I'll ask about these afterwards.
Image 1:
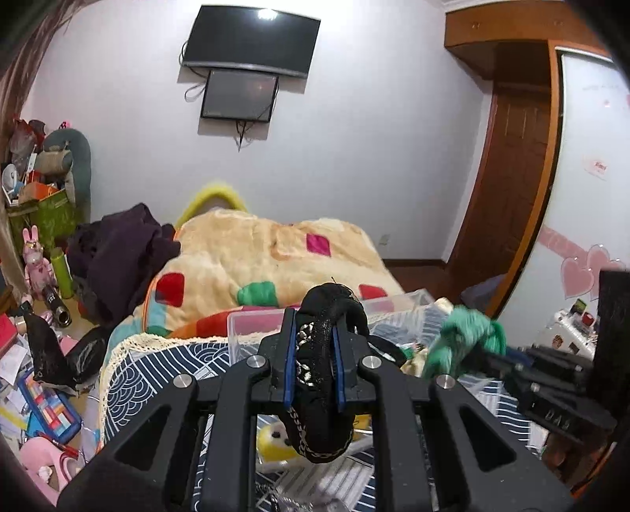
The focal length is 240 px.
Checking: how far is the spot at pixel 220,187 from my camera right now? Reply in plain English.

Its depth is about 135.5 cm.

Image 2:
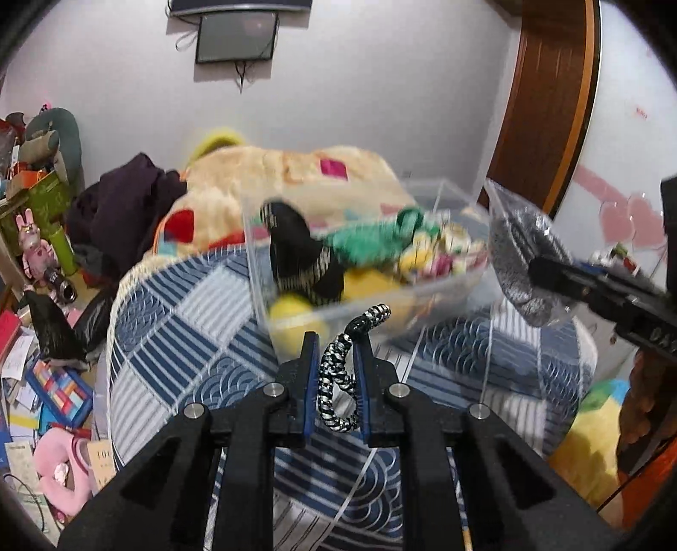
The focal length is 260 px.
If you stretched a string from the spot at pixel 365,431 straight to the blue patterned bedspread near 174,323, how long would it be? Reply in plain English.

Approximately 22.6 cm.

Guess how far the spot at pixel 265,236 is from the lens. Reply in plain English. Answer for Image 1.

It's 73.1 cm away.

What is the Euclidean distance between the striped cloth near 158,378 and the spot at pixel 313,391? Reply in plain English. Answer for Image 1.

Best guess: 25.8 cm.

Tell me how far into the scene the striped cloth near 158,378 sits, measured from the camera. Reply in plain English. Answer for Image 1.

Around 21.8 cm.

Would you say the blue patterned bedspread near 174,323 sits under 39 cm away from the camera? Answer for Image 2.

yep

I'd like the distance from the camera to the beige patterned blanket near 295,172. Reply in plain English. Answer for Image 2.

The depth is 69.3 cm.

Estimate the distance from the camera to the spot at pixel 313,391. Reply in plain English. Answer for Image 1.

I'd say 7.5 cm.

